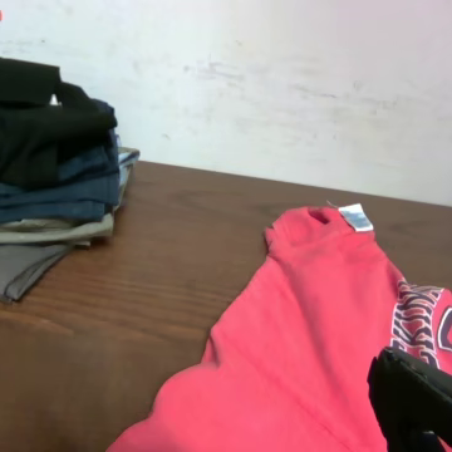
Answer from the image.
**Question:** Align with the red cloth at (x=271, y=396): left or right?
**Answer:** Right, that's it.

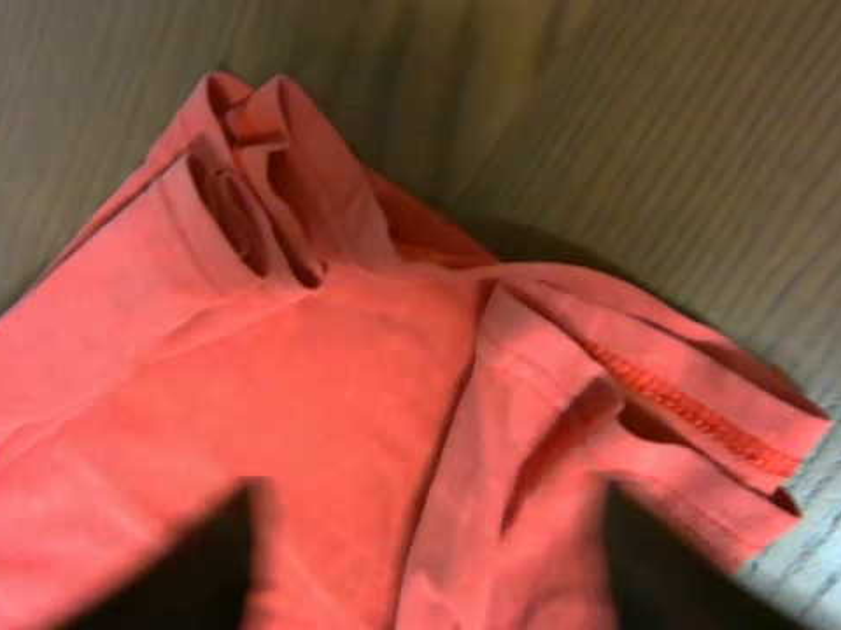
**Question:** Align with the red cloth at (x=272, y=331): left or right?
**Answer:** Left, that's it.

